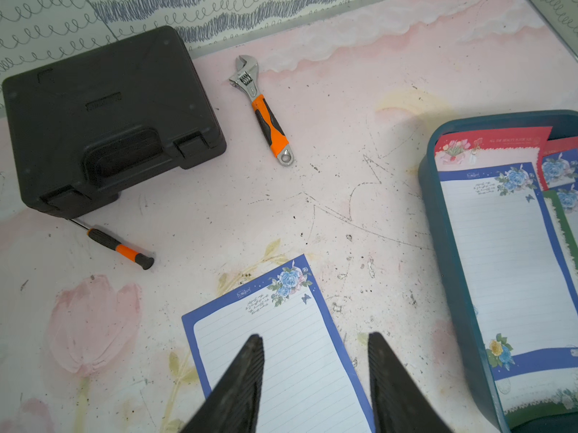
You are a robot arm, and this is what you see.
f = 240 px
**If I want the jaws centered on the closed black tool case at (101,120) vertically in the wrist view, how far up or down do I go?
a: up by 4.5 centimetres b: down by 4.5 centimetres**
a: up by 4.5 centimetres

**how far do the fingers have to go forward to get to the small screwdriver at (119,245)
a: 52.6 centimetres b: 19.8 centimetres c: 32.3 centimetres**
b: 19.8 centimetres

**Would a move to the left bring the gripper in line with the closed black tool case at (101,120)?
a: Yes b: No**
a: Yes

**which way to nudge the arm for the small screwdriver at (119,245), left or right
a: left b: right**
a: left

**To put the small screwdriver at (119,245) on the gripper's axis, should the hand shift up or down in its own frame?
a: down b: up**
a: down

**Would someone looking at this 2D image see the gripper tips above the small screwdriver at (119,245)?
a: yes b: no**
b: no

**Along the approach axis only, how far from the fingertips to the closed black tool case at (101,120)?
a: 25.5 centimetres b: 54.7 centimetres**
a: 25.5 centimetres

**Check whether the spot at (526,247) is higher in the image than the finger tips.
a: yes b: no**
a: yes

